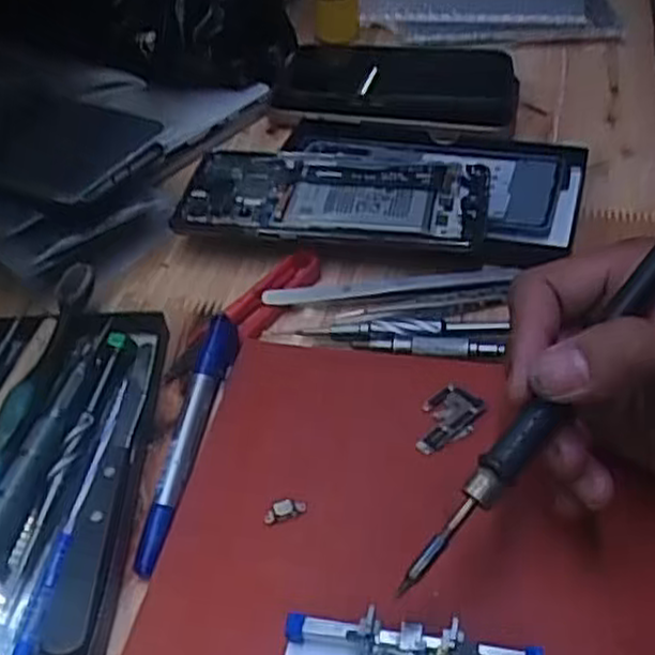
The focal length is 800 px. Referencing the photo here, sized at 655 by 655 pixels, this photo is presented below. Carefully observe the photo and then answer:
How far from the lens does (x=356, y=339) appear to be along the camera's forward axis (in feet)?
1.22

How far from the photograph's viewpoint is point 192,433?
0.33 meters

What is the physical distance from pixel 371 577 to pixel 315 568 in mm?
21

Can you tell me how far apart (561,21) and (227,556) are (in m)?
0.43

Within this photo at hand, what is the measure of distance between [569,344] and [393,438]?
0.10 m

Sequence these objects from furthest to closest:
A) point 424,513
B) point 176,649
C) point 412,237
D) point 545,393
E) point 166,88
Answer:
point 166,88 → point 412,237 → point 424,513 → point 176,649 → point 545,393

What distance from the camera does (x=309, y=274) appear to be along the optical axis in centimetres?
41.3

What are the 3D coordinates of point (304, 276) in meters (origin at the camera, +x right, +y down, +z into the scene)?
(-0.012, -0.026, 0.413)

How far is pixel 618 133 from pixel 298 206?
22.0 centimetres

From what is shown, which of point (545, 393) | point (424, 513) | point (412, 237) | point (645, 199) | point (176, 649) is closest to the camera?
point (545, 393)

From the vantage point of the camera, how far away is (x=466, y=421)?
1.079ft

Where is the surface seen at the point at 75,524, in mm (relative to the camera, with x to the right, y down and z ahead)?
(-93, 73, 297)

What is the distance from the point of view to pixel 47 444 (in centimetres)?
32.0

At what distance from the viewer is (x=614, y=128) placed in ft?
1.64

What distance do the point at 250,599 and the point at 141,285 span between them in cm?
19.5

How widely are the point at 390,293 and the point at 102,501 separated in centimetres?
16.5

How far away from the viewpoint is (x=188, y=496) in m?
0.31

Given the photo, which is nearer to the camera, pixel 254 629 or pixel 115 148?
pixel 254 629

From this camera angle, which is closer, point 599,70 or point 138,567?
point 138,567

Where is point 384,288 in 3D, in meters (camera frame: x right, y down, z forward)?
(0.028, -0.019, 0.390)

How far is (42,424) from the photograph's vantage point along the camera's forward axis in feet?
1.06

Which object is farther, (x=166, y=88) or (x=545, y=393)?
(x=166, y=88)

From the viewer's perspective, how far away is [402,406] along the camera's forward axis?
339 mm
